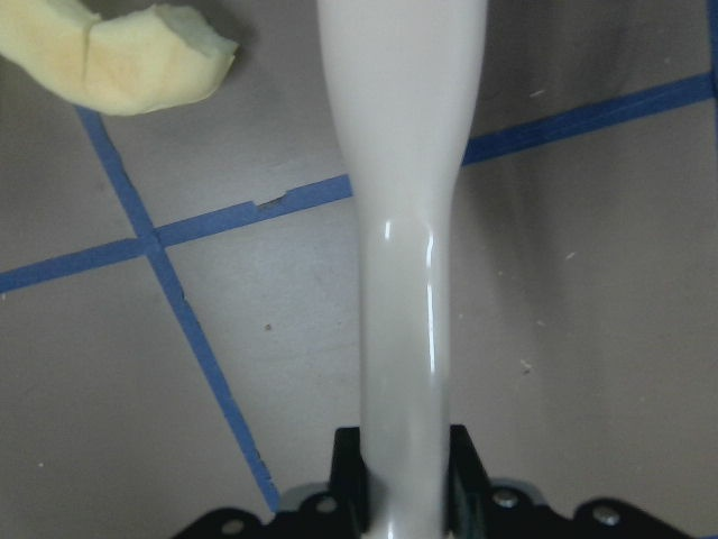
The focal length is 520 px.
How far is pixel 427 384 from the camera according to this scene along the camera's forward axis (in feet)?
0.408

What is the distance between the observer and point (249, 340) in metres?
0.257

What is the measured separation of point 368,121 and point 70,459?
0.958 feet

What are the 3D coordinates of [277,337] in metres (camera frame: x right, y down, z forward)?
(-0.040, 0.032, 0.255)

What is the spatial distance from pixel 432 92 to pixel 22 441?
1.037ft

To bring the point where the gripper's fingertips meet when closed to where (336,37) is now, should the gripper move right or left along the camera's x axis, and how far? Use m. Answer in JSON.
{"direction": "left", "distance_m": 0.018}

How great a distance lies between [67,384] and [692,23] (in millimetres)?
329

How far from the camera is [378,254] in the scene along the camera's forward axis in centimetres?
12.3

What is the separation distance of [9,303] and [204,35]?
0.573ft

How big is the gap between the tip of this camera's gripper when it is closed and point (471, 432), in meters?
0.116

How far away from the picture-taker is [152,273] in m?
0.248

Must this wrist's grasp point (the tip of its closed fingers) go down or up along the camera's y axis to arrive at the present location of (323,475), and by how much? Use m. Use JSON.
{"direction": "down", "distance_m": 0.055}

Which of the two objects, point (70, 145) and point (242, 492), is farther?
point (242, 492)

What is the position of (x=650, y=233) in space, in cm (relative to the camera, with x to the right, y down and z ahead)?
(12.0, -1.6, 21.5)

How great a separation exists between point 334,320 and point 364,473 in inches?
4.62

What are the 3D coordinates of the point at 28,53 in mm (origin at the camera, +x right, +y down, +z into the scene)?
(-118, -78, 185)

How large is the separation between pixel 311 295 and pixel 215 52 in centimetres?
11.0

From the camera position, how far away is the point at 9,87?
220mm

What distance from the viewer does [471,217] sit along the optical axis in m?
0.220

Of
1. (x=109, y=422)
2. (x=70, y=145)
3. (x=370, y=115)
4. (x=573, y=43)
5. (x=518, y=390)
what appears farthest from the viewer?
(x=109, y=422)

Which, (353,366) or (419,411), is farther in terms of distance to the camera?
(353,366)

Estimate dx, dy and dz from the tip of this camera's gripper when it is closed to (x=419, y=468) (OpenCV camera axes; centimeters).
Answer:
(0.2, -1.0, -3.4)

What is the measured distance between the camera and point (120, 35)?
0.180 metres

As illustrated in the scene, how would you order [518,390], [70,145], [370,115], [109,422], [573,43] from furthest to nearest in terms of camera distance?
1. [109,422]
2. [518,390]
3. [70,145]
4. [573,43]
5. [370,115]

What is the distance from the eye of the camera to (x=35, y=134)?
0.226 metres

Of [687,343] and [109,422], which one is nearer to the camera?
[687,343]

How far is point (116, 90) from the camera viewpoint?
0.188 meters
